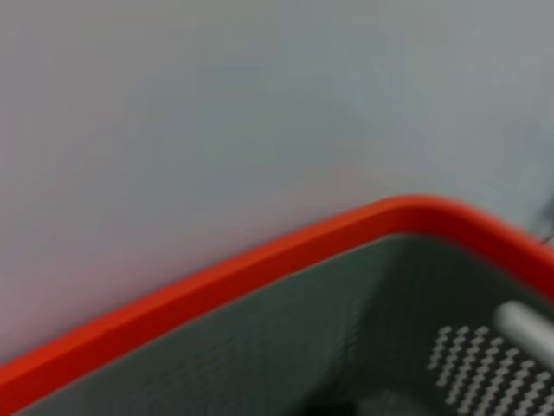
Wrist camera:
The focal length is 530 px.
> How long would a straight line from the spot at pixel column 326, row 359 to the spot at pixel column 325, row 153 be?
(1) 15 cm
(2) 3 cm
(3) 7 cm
1
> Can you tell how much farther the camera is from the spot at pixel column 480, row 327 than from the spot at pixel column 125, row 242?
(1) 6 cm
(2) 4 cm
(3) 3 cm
1
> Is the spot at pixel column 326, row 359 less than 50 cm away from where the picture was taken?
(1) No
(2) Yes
2
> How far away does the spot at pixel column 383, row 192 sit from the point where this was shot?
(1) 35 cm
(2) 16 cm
1
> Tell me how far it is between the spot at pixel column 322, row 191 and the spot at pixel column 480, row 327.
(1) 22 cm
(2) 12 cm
2
